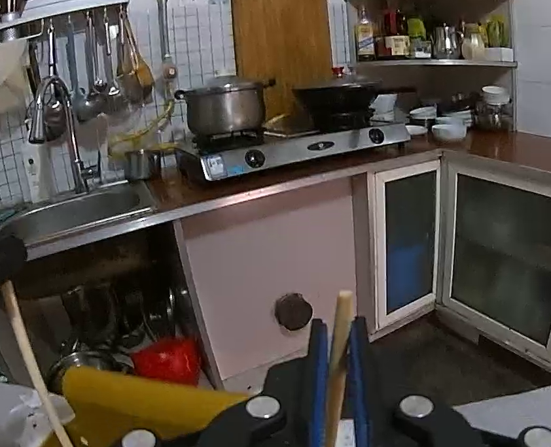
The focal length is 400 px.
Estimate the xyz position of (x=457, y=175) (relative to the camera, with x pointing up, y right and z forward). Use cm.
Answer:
(16.5, 61.0, 126.0)

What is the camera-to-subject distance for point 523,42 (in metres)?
1.365

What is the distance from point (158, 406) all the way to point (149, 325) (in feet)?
4.453

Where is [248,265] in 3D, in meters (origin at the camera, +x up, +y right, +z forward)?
(-0.119, -0.076, 1.143)

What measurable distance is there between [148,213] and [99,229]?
0.419ft

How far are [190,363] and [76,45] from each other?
110.8 cm

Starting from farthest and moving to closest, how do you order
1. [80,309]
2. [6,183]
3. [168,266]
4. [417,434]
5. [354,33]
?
[354,33], [80,309], [6,183], [168,266], [417,434]

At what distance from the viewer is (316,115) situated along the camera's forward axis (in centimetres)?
135.3

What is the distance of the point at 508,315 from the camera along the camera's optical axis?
120.9cm

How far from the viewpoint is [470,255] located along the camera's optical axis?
4.325 ft

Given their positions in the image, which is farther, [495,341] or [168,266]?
[495,341]

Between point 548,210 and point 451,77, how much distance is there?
3.217 feet

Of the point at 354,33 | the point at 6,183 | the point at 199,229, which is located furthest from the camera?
the point at 354,33

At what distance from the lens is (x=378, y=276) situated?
51.70 inches

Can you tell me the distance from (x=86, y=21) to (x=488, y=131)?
1.657 meters

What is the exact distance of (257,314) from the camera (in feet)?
3.952

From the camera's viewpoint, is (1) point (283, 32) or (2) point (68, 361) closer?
(2) point (68, 361)

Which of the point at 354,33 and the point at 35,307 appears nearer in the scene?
the point at 35,307

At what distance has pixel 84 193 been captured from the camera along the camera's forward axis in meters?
1.242

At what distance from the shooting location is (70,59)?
116.9 centimetres

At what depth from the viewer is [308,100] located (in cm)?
131.8

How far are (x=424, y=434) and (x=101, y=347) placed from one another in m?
1.443

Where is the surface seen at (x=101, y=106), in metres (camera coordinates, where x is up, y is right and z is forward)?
(0.386, -0.592, 1.226)
